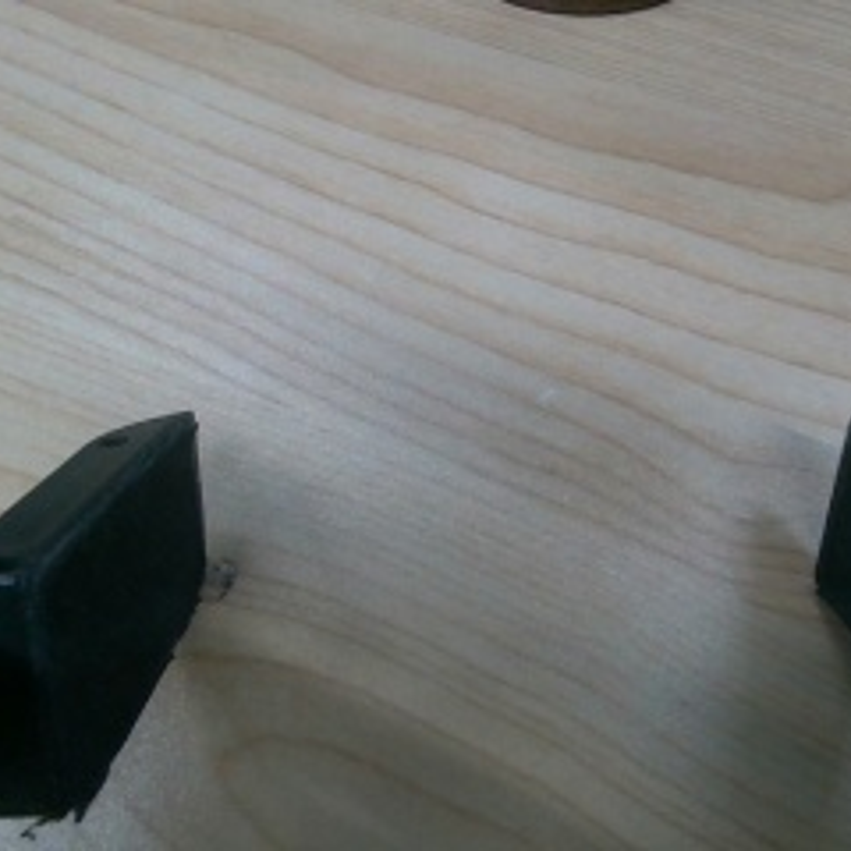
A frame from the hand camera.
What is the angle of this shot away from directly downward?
roughly 27 degrees
